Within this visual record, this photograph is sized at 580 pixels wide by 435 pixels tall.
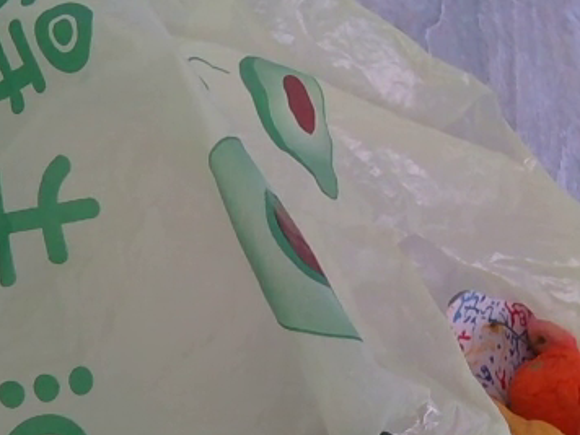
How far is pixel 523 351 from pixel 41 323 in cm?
31.8

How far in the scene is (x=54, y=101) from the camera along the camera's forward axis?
188 millimetres

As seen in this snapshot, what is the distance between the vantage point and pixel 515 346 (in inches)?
15.64

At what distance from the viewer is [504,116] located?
476 millimetres

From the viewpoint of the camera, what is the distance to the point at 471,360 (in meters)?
0.371

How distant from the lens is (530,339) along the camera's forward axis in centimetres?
40.4

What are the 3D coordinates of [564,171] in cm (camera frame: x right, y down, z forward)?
(23.3, -3.9, 52.3)

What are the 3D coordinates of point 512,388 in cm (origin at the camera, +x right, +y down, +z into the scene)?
(13.5, 10.4, 37.2)

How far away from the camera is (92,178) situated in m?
0.186

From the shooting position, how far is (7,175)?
18.5 cm

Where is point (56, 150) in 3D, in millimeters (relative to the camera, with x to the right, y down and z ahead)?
(-65, -18, 186)

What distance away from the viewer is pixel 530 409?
35.3cm

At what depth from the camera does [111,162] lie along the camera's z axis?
0.187 meters
